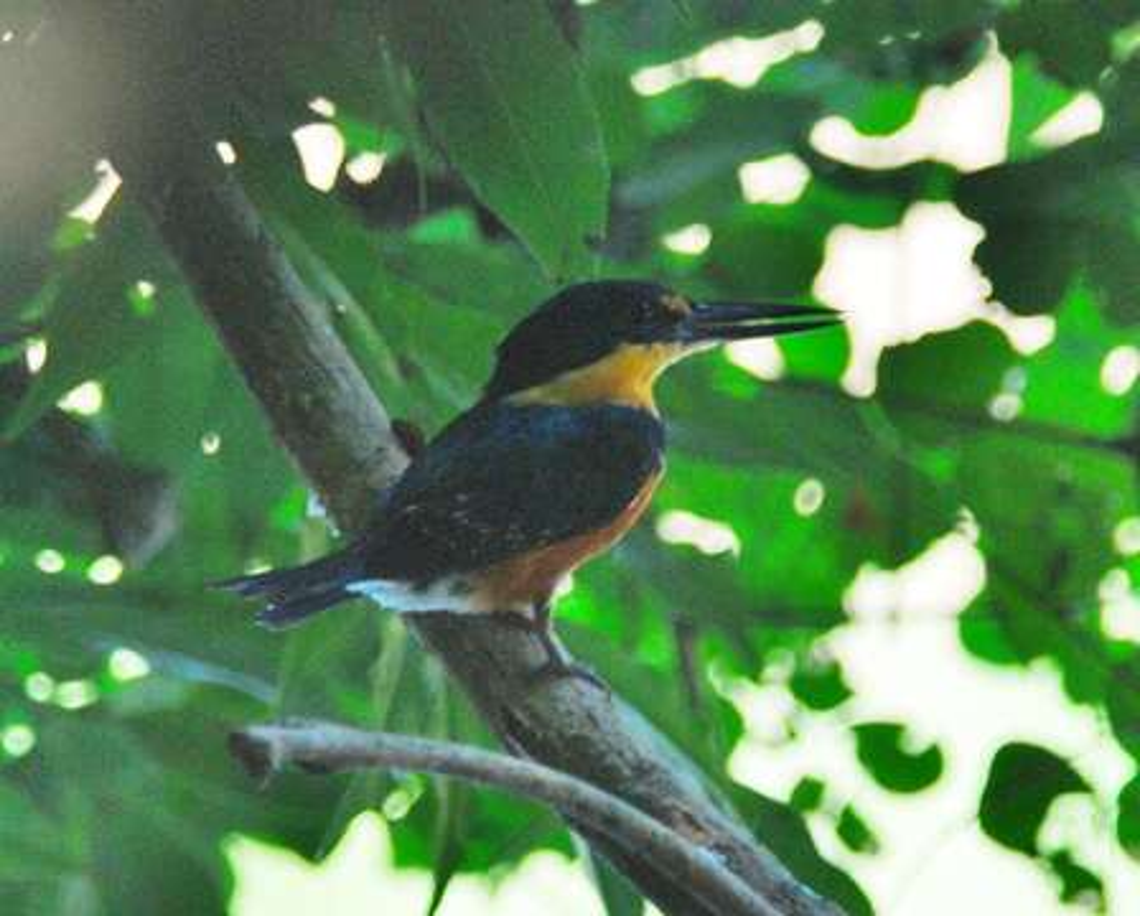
1. Is it the kingfisher near x=530, y=464 or the spot at x=800, y=108 that's farther from the camera?
spot at x=800, y=108
2. Give me the depth of the spot at x=34, y=627. In cm, please. Just the number.
70.5
3. What's the distance to the spot at x=189, y=212 from the camera position? In cm, please. Just the number.
66.8
4. What is the direct line distance between the kingfisher near x=530, y=464 and the spot at x=189, y=212? In cm, please. Just the number.
8.7
5. please estimate depth for the spot at x=159, y=385
In cm, please. Just the number.
71.6
